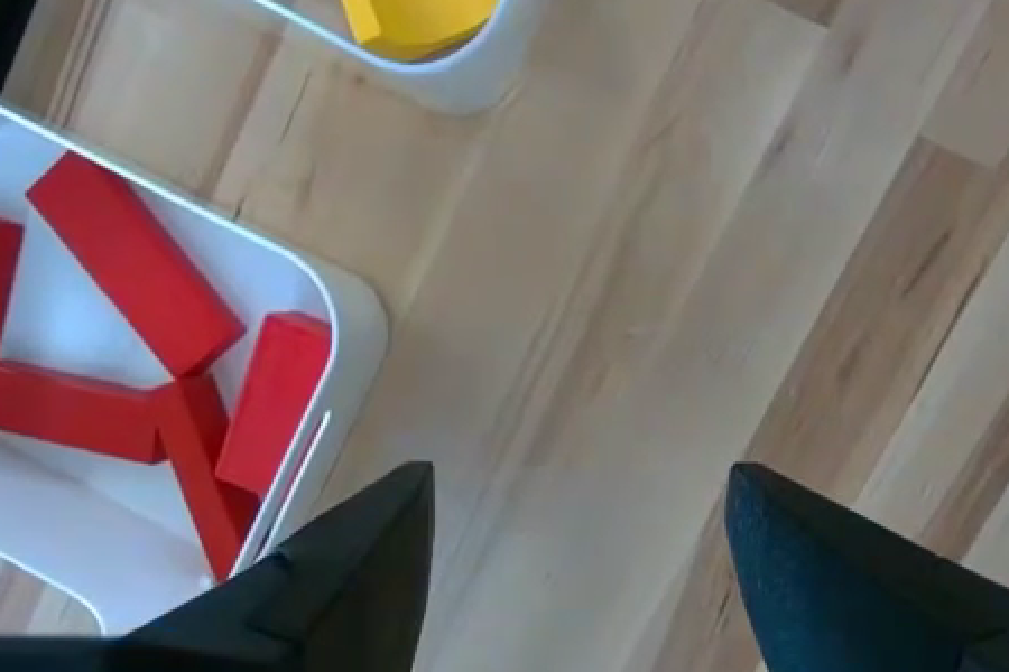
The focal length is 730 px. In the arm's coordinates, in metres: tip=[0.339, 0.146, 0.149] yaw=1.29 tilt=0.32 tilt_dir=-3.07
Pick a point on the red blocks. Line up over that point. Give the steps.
Red blocks: pixel (75, 408)
Spot straight below the gripper: (606, 405)
Error right in the image ≈ -0.199 m
Error up in the image ≈ 0.000 m
Image right, in the arm's axes = (cos(yaw), sin(yaw)) = (cos(1.29), sin(1.29)) = (0.277, 0.961)
Image up, in the arm's axes = (-sin(yaw), cos(yaw)) = (-0.961, 0.277)
Move = error right × image right + error up × image up = -0.199 × (0.277, 0.961) + 0.000 × (-0.961, 0.277) = (-0.055, -0.191) m
New position = tip + move = (0.339, 0.146) + (-0.055, -0.191) = (0.284, -0.045) m
Distance to move = √((-0.055)² + (-0.191)²) = 0.199 m
Lined up before moving (within 0.02 m)? 0.199 ≥ 0.02, so no
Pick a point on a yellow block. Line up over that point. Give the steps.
Yellow block: pixel (411, 5)
Spot straight below the gripper: (606, 405)
Error right in the image ≈ -0.065 m
Error up in the image ≈ 0.138 m
Image right, in the arm's axes = (cos(yaw), sin(yaw)) = (cos(1.29), sin(1.29)) = (0.277, 0.961)
Image up, in the arm's axes = (-sin(yaw), cos(yaw)) = (-0.961, 0.277)
Move = error right × image right + error up × image up = -0.065 × (0.277, 0.961) + 0.138 × (-0.961, 0.277) = (-0.151, -0.024) m
New position = tip + move = (0.339, 0.146) + (-0.151, -0.024) = (0.188, 0.122) m
Distance to move = √((-0.151)² + (-0.024)²) = 0.153 m
Lined up before moving (within 0.02 m)? 0.153 ≥ 0.02, so no
